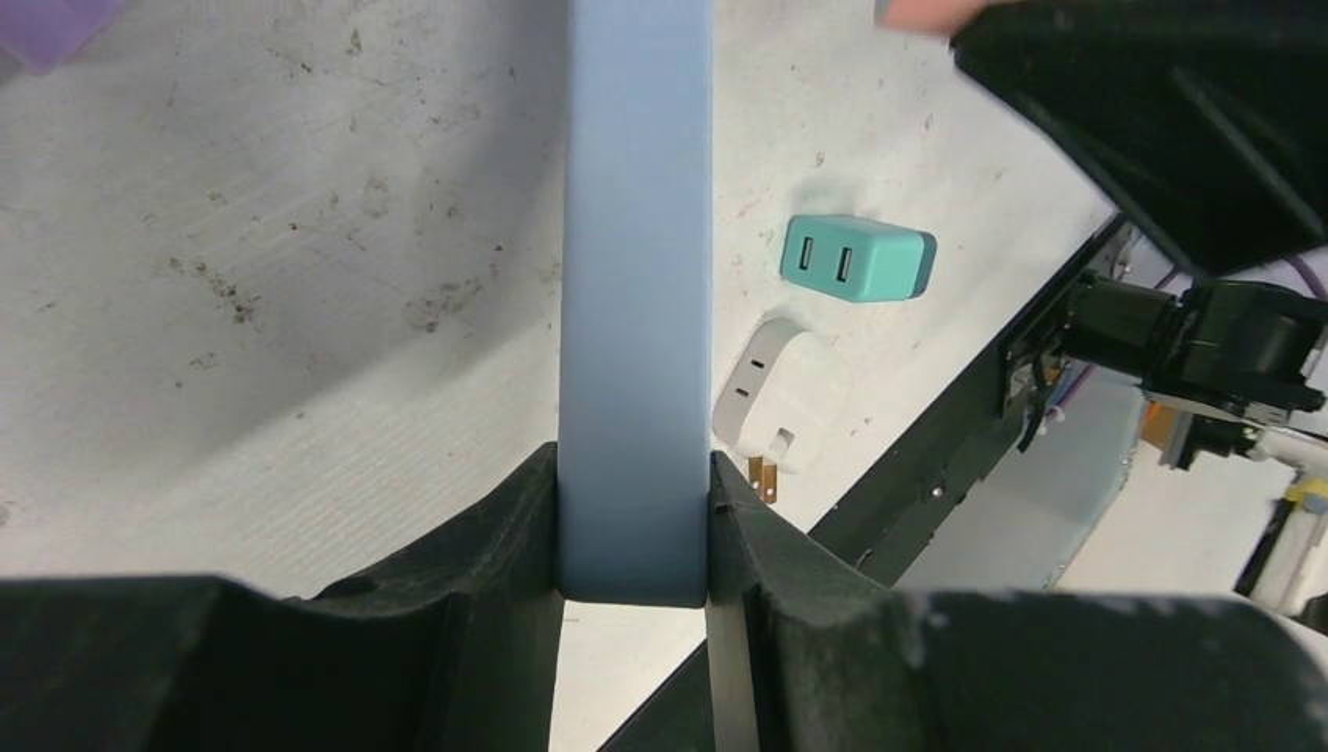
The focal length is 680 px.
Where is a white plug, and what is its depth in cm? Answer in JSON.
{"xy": [786, 390], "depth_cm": 27.6}
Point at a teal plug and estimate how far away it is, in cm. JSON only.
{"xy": [860, 259], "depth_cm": 24.2}
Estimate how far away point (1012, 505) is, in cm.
61.5
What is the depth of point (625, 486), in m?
0.118
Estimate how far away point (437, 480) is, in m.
0.200
